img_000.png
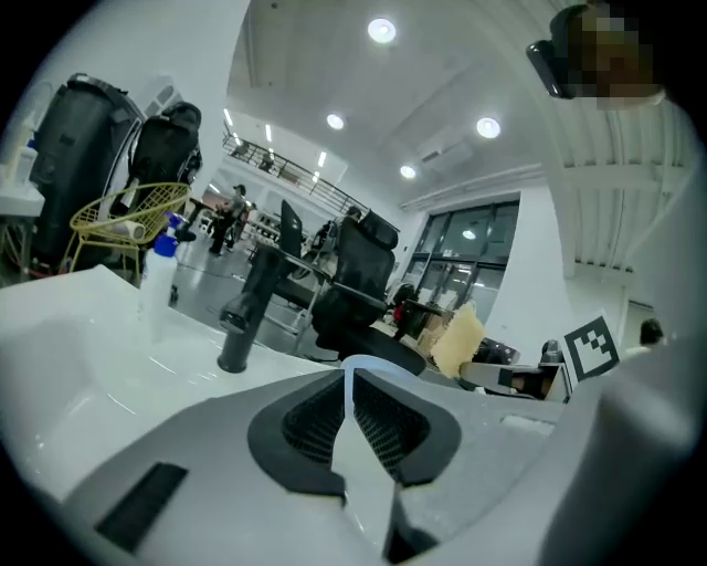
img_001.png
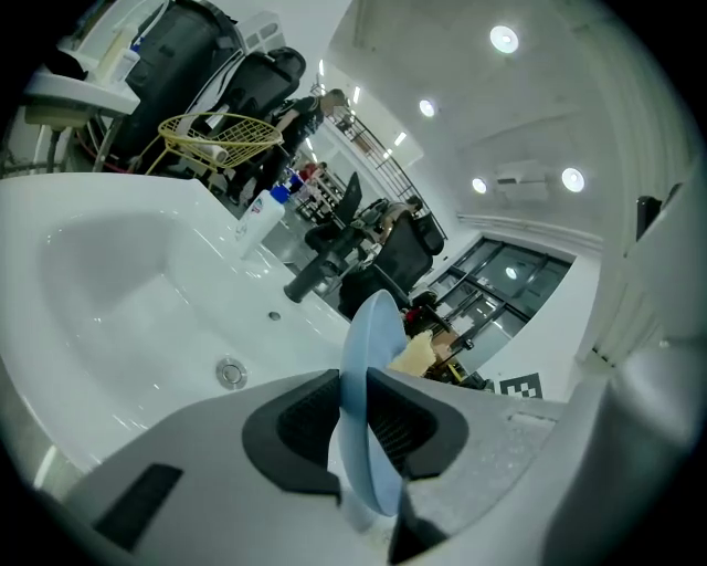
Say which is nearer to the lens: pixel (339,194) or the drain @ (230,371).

the drain @ (230,371)

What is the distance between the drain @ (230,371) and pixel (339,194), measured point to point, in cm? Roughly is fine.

566 cm

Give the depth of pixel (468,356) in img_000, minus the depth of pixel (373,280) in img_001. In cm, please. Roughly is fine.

-54 cm

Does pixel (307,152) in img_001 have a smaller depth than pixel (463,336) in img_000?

nope

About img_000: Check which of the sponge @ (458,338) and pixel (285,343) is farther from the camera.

pixel (285,343)

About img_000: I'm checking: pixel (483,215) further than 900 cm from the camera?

nope

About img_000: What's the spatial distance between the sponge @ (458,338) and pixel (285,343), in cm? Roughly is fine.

133 cm

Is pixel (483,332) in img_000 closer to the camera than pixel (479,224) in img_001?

yep

